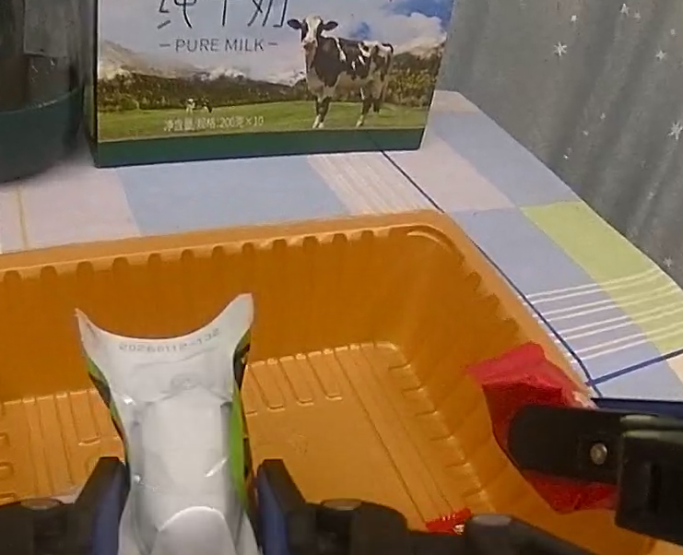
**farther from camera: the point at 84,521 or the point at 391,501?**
The point at 391,501.

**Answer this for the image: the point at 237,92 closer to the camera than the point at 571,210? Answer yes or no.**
Yes.

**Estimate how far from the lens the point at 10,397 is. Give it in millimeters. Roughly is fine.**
283mm.

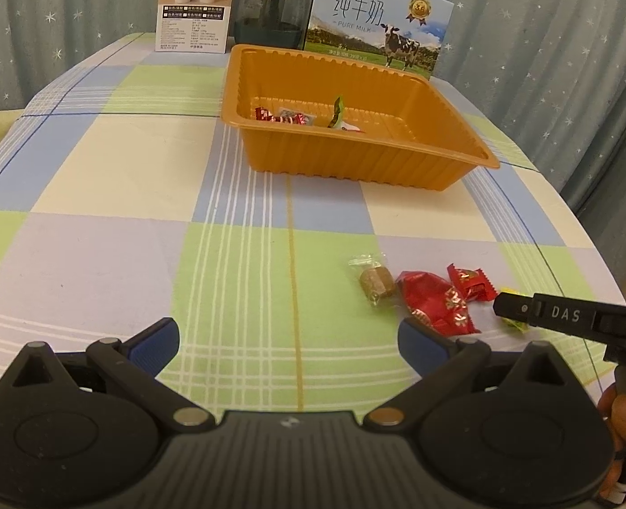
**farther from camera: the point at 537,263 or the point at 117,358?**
The point at 537,263.

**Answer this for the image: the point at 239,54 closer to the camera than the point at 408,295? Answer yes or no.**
No.

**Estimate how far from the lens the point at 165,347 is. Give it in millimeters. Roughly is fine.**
113mm.

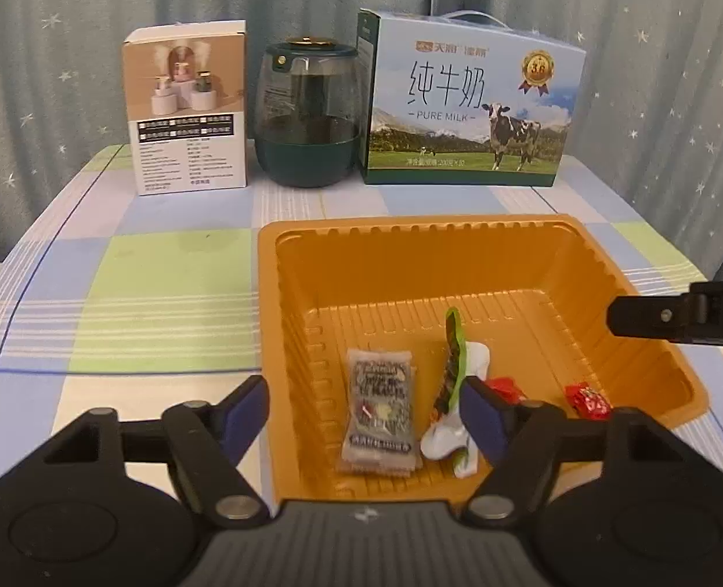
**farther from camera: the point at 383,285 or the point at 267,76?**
The point at 267,76.

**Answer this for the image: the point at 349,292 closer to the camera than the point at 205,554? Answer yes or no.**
No.

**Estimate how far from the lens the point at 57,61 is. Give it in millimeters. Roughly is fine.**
507mm.

